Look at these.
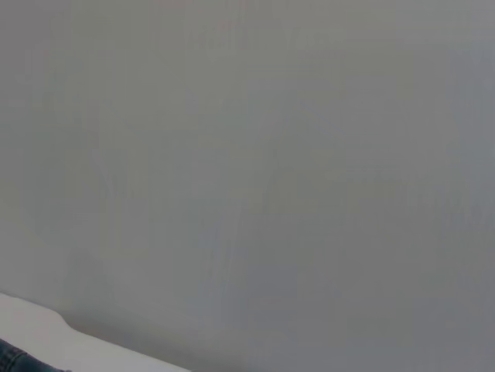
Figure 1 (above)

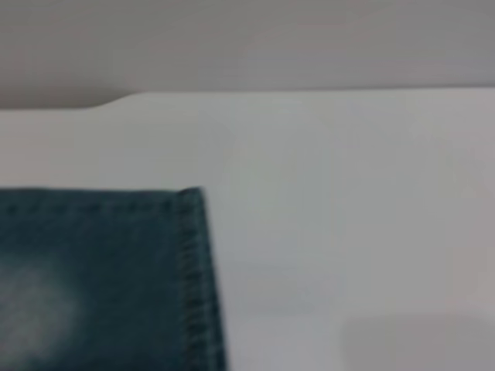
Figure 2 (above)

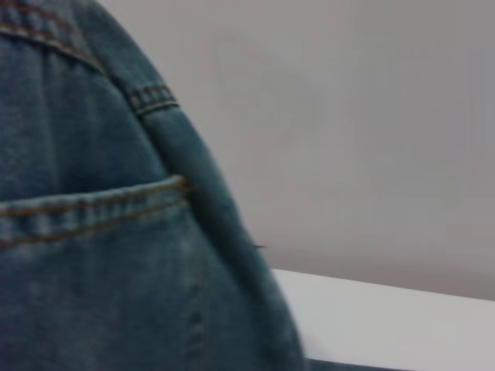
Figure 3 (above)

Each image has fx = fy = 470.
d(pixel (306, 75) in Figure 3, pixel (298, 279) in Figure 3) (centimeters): 16
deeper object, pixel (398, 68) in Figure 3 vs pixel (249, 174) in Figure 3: pixel (249, 174) in Figure 3
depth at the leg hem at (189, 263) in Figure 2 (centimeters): 33
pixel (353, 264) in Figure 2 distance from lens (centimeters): 34
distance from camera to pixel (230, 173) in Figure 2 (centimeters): 39
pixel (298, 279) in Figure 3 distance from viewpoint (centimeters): 37
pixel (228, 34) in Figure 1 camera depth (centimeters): 40
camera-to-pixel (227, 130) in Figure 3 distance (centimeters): 38
